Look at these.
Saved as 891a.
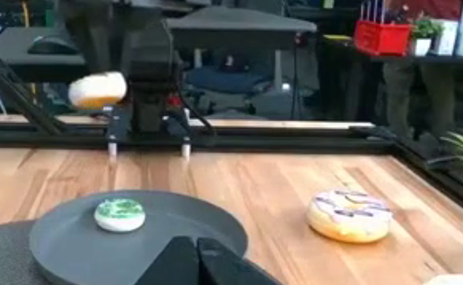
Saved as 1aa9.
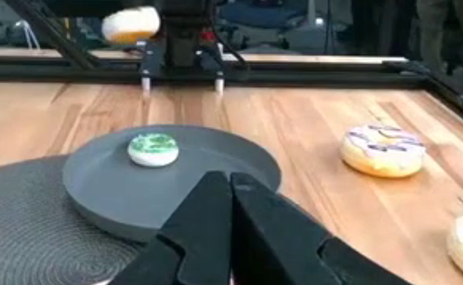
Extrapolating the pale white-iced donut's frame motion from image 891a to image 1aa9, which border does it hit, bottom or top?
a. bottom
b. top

b

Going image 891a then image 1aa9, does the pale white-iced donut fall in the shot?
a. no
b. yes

a

